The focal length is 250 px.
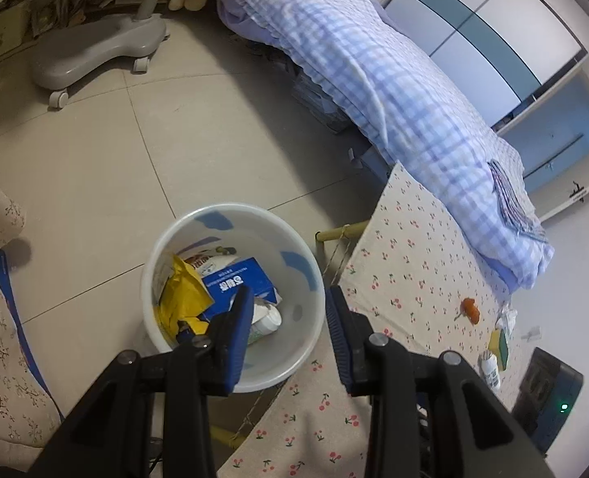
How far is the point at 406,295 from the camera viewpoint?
309 millimetres

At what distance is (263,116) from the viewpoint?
2.585ft

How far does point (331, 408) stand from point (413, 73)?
720 millimetres

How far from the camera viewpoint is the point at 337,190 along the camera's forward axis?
2.658 feet

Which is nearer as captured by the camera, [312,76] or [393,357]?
[393,357]

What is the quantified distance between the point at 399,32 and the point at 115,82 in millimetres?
1794

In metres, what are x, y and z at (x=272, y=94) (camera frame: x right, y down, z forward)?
(-0.082, -0.559, 0.861)

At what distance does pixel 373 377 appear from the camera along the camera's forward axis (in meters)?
0.069

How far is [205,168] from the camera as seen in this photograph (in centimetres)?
60.7

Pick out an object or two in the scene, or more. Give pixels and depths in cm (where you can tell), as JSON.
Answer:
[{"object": "blue checked quilt", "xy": [381, 96], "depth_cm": 51.2}, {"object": "white bottle", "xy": [264, 320], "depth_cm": 29.3}, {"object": "orange scrap", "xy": [472, 309], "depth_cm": 36.1}, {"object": "cherry-print table", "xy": [402, 267], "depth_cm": 33.1}, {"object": "yellow wrapper", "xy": [182, 296], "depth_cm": 24.7}, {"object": "blue box", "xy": [238, 280]}]

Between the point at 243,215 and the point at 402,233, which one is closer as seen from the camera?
the point at 243,215

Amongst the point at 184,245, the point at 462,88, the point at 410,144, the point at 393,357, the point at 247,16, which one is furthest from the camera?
the point at 462,88

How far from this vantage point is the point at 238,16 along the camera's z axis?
2.279 feet

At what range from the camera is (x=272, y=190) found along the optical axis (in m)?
0.683

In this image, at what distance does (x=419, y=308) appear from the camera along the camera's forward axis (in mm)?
310

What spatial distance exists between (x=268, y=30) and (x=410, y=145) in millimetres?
623

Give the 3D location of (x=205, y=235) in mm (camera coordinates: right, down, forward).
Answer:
(-101, -3, 274)

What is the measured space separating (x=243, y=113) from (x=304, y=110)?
28.7 cm
